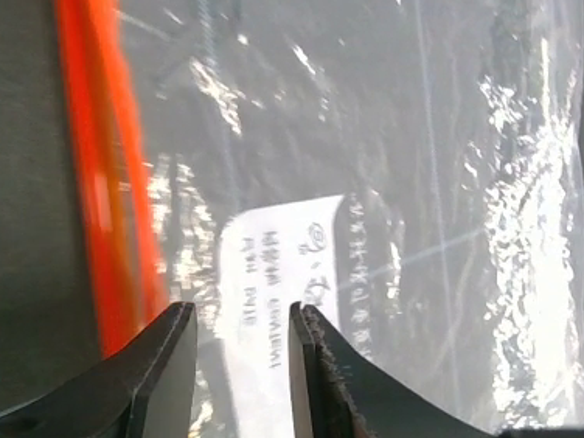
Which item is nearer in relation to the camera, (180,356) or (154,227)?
(180,356)

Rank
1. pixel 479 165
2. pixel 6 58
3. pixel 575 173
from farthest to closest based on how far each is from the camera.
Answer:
pixel 575 173
pixel 479 165
pixel 6 58

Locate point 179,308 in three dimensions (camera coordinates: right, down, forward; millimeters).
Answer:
(-26, 21, 140)

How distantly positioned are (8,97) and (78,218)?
0.035m

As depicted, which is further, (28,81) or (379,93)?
(379,93)

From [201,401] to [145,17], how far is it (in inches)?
4.55

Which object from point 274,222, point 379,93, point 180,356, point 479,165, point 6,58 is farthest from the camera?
point 479,165

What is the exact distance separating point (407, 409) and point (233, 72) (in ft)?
0.439

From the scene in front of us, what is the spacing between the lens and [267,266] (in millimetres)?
203

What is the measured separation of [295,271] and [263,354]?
0.102ft

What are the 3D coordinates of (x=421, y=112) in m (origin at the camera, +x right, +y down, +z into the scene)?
(0.053, -0.043, 0.256)

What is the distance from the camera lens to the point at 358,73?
0.757 feet

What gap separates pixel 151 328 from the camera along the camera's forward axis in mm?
121

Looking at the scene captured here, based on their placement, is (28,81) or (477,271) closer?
(28,81)

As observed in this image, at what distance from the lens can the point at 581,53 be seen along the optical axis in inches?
13.74

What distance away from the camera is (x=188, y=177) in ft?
0.600

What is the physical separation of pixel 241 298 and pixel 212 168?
43 millimetres

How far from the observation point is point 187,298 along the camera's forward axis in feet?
0.599

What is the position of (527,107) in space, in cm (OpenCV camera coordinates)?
(11.6, -5.5, 31.1)

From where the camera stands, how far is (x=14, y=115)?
0.149 metres

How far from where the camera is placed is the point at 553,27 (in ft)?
1.074

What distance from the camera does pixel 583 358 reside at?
35.7 cm

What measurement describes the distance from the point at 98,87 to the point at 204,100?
0.116 ft
